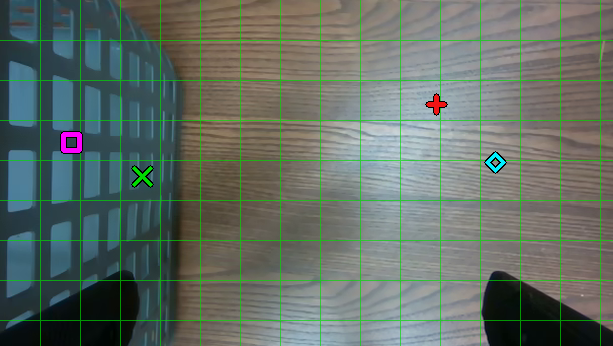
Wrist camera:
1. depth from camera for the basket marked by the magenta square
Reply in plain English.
Along the camera's viewing axis, the basket marked by the magenta square is 7.3 inches out.
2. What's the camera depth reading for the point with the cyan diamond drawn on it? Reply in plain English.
The camera is separated from the point with the cyan diamond drawn on it by 13.0 inches.
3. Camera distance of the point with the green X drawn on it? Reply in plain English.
Seen from the camera, the point with the green X drawn on it lies at a depth of 10.7 inches.
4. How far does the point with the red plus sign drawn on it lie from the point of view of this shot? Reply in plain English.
From the lens, the point with the red plus sign drawn on it is about 13.1 inches away.
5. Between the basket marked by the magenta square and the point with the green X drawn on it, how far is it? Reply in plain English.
The 3D distance between the point with the green X drawn on it and the basket marked by the magenta square comes to 3.6 inches.
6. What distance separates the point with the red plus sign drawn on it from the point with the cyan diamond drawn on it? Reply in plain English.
Taking depth into account, the point with the red plus sign drawn on it and the point with the cyan diamond drawn on it are 3.3 inches apart.
